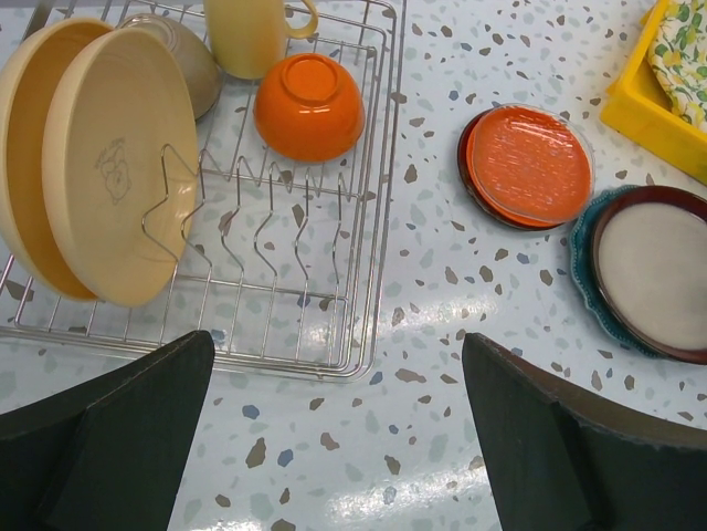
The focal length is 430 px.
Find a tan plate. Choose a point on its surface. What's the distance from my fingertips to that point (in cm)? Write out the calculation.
Where the fingertips would meet: at (336, 340), depth: about 14.8 cm
Tan plate: at (122, 105), depth: about 30.8 cm
Forward = object depth - fingertip depth = 30.8 - 14.8 = 16.0 cm
Right of the fingertips: about -16.4 cm
Down from the fingertips: about -14.2 cm
Total distance = sqrt(forward^2 + right^2 + down^2) = sqrt(16.0^2 + (-16.4)^2 + (-14.2)^2) = 27.0 cm
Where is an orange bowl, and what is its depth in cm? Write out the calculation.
Location: (310, 118)
Edge pixels: (309, 53), (309, 162)
Size in pixels = 162 - 53 = 109 px
True size: about 10.2 cm
Distance = focal length * true size / size in pixels = 430 * 10.2 / 109 = 40.2 cm
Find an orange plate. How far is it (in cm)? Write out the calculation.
Location: (528, 160)
Edge pixels: (472, 136), (590, 195)
Size in pixels = sqrt((590 - 472)^2 + (195 - 136)^2) = 132 px
True size: about 15.0 cm
Distance = focal length * true size / size in pixels = 430 * 15.0 / 132 = 48.9 cm
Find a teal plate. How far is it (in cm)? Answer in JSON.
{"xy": [580, 237], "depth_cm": 47.0}
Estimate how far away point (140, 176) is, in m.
0.347
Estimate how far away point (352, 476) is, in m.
0.388
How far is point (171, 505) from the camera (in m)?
0.116
